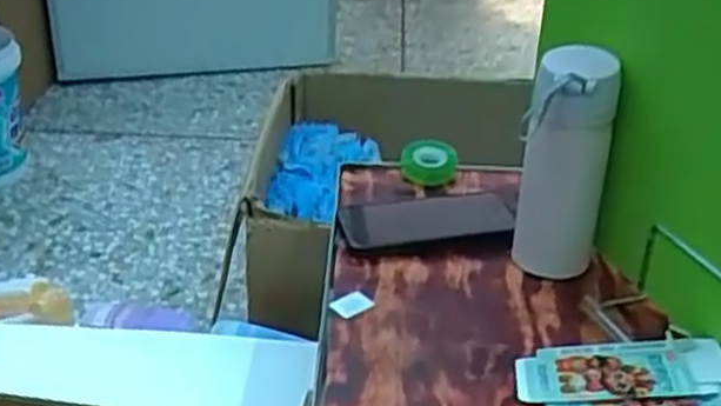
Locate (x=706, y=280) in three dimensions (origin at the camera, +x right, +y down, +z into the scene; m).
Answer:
(0.268, 0.060, 0.721)

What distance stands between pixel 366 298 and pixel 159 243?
4.206ft

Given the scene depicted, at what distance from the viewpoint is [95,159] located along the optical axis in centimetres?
233.4

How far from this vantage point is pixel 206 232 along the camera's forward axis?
78.93 inches

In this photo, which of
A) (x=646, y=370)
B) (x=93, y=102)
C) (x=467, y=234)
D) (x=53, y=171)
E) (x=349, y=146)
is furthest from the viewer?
(x=93, y=102)

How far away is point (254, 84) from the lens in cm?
258.0

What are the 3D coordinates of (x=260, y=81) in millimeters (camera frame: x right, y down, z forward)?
(-286, -347, 2577)

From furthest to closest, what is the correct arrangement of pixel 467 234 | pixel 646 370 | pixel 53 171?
pixel 53 171 → pixel 467 234 → pixel 646 370

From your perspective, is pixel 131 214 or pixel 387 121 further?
pixel 131 214

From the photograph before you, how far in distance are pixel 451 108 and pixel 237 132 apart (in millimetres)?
1122

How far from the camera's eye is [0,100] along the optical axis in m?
2.161

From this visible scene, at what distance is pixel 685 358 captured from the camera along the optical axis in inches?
26.44

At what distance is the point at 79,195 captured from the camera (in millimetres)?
2157

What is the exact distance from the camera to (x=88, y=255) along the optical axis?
193.0cm

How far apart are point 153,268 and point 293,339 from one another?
968mm

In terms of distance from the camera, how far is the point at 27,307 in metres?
1.022

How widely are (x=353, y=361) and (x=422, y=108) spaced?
74.7 cm

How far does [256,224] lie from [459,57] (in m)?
1.744

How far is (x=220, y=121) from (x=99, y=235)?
59.9 cm

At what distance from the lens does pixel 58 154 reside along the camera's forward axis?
2383mm

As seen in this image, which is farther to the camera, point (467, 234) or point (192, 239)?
point (192, 239)

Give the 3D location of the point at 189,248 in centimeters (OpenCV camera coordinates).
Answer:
(-37.1, 10.0, 195.0)

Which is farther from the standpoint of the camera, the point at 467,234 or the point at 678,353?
the point at 467,234
